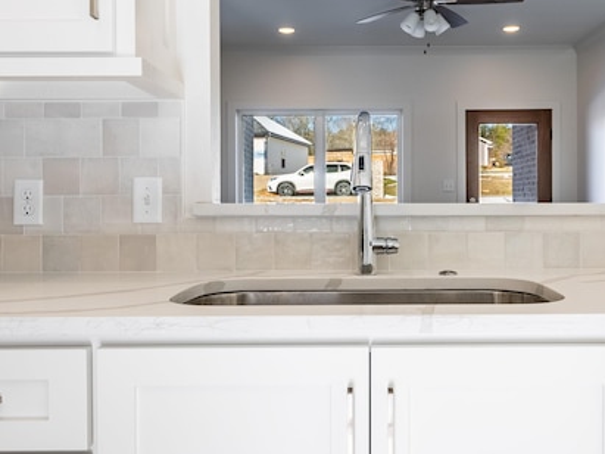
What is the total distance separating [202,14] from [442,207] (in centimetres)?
76

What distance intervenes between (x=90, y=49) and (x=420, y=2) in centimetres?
321

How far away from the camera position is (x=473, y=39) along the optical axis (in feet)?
18.9

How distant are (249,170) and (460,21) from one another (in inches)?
122

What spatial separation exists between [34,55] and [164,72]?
27cm

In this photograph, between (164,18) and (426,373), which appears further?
(164,18)

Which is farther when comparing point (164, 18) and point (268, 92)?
point (268, 92)

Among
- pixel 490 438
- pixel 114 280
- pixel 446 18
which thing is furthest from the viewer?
pixel 446 18

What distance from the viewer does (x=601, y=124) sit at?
5364 mm

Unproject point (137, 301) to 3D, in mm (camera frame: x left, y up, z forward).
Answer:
(284, -129, 1079)

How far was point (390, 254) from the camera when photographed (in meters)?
1.44

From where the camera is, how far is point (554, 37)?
18.7ft

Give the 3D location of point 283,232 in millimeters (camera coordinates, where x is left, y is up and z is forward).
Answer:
(46, -12, 1509)

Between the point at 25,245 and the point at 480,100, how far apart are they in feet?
17.9

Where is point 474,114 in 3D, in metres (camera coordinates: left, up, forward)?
(-1.85, 1.21, 6.19)

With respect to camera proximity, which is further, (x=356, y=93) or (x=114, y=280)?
(x=356, y=93)

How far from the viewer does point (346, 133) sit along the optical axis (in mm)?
6435

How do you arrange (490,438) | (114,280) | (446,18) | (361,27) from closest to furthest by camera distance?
(490,438), (114,280), (446,18), (361,27)

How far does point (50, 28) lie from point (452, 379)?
0.98 m

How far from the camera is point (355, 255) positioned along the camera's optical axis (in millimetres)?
1500

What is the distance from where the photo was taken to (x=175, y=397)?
958mm

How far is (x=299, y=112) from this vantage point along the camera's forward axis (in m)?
6.44

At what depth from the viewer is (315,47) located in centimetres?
629
